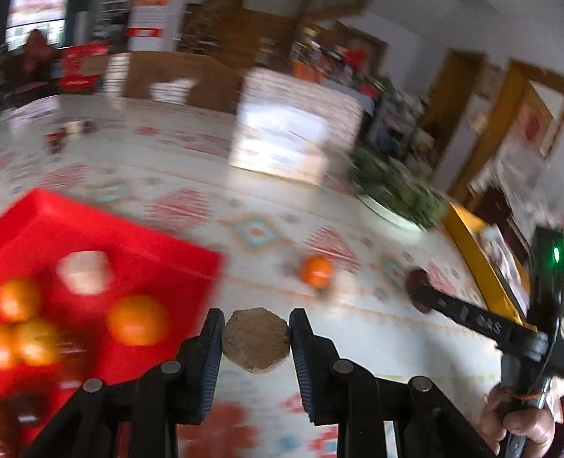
Input: Give me the range from the camera to pixel (261, 119). Tell me briefly.
Output: About 38.3 centimetres.
Input: Give me the range from the camera to pixel (353, 173). Tell me briefly.
Output: About 46.8 centimetres.
Input: Give me the range from the camera to pixel (324, 76). Tell me briefly.
Output: About 250.4 centimetres.
Input: Give me the range from the camera to pixel (202, 99). Tell me briefly.
Output: About 77.9 centimetres.
Input: Give me the range from the camera to pixel (144, 266). Tell me briefly.
Output: About 20.8 centimetres.
